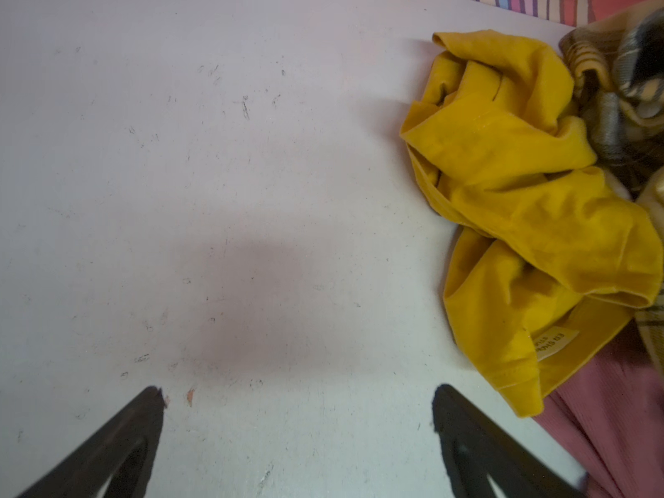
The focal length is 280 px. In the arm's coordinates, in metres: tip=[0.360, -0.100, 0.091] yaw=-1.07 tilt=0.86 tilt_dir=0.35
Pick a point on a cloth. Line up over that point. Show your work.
Cloth: pixel (555, 265)
Spot straight below the gripper: (270, 387)
Error right in the picture ~ 0.161 m
Error up in the picture ~ 0.061 m
Picture right, in the arm's axes = (cos(yaw), sin(yaw)) = (cos(-1.07), sin(-1.07)) = (0.480, -0.877)
Picture up, in the arm's axes = (-sin(yaw), cos(yaw)) = (0.877, 0.480)
Move = error right * picture right + error up * picture up = 0.161 * (0.480, -0.877) + 0.061 * (0.877, 0.480) = (0.131, -0.112) m
Target = tip + move = (0.360, -0.100) + (0.131, -0.112) = (0.491, -0.212) m
Distance to move = sqrt(0.131**2 + (-0.112)**2) = 0.172 m
Lined up before the move (within 0.02 m)? 0.172 >= 0.02, so no
